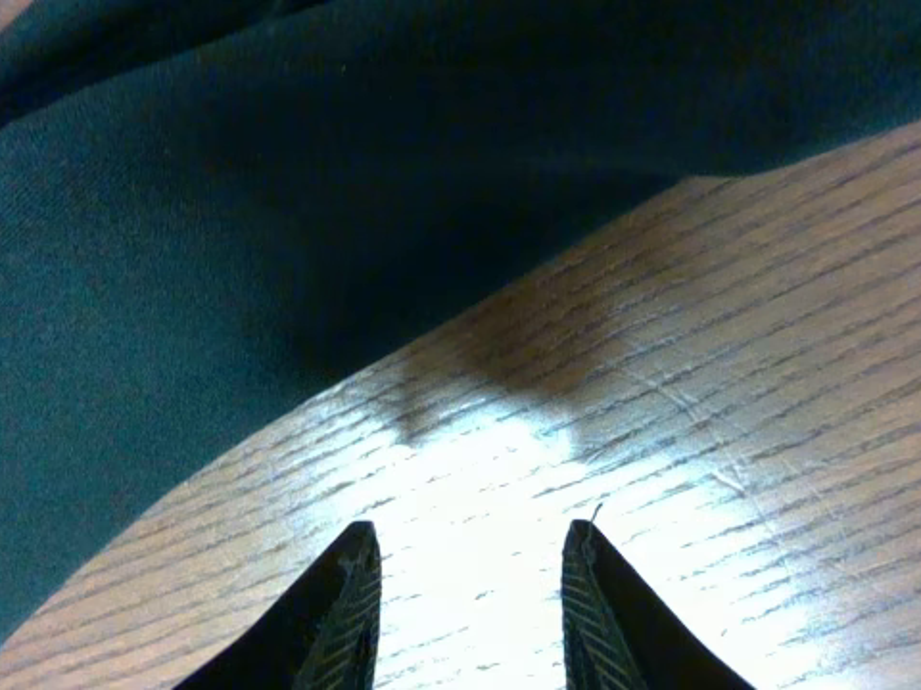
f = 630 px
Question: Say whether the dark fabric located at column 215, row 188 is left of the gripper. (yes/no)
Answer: Yes

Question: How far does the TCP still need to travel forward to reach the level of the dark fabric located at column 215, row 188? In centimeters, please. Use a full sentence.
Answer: In the gripper's forward direction, the gap from the tips to the dark fabric located at column 215, row 188 measures 2.8 centimeters.

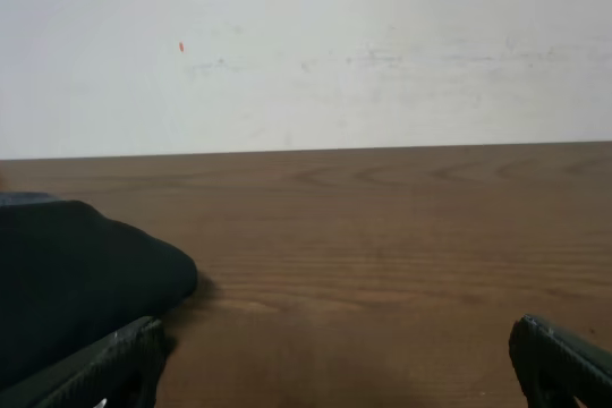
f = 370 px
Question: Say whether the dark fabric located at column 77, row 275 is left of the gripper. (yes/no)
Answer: Yes

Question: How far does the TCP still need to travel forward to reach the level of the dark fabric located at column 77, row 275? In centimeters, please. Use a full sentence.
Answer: In the gripper's forward direction, the gap from the tips to the dark fabric located at column 77, row 275 measures 11.3 centimeters.

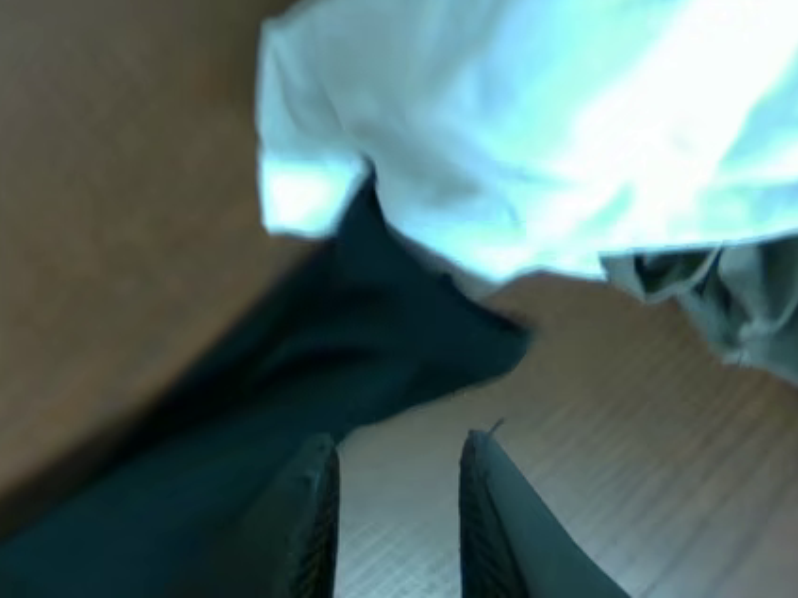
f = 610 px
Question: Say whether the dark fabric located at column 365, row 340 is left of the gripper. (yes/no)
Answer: Yes

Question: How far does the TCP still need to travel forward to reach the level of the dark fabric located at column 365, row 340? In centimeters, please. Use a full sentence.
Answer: In the gripper's forward direction, the gap from the tips to the dark fabric located at column 365, row 340 measures 13.8 centimeters.

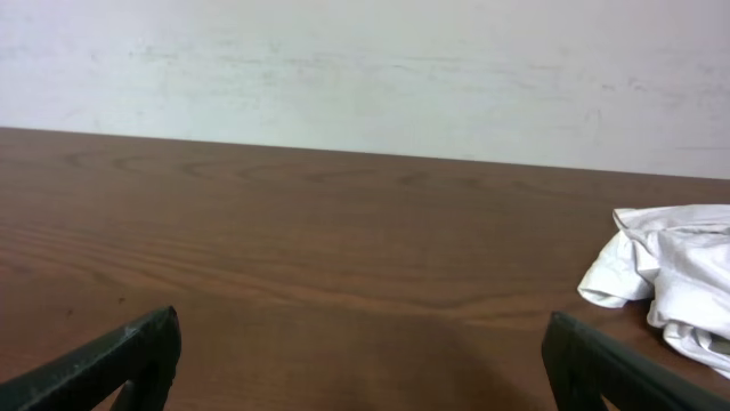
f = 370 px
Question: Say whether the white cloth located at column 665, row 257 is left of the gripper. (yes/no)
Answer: No

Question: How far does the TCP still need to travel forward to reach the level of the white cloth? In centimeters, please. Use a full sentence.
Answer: In the gripper's forward direction, the gap from the tips to the white cloth measures 20.4 centimeters.

